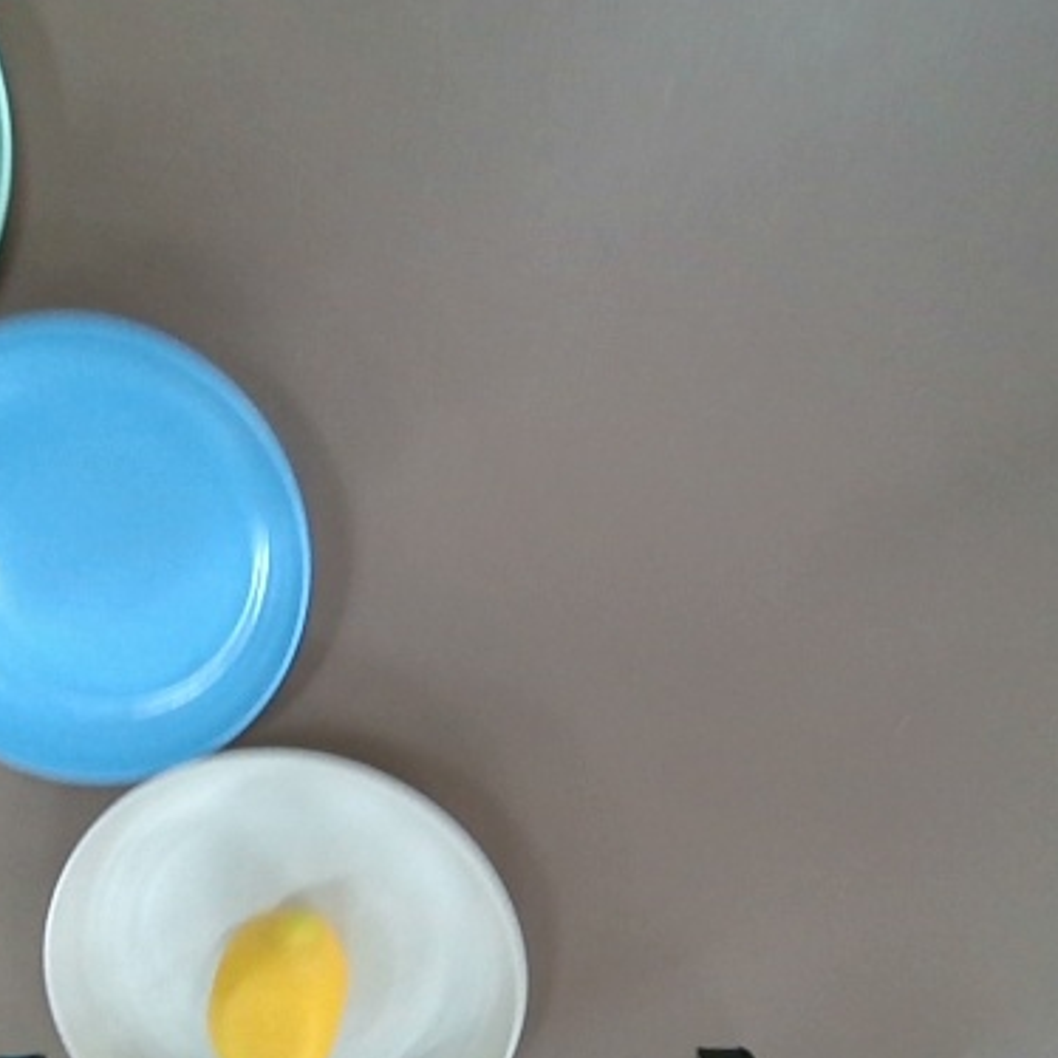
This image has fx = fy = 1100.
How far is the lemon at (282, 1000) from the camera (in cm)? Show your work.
True span ≈ 5.7 cm
Opposite edges: (213, 983), (339, 1015)
Span in the image = √((339 - 213)² + (1015 - 983)²) = 130 px
Distance = focal length · true span / span in the image = 1100 · 5.7 / 130 = 48.2 cm
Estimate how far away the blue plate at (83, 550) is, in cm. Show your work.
True span ≈ 19.9 cm
Opposite edges: (82, 315), (82, 782)
Span in the image = 782 - 315 = 467 px
Distance = focal length · true span / span in the image = 1100 · 19.9 / 467 = 46.9 cm
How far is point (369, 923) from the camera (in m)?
0.517
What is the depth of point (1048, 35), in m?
0.411
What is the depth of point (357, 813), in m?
0.498
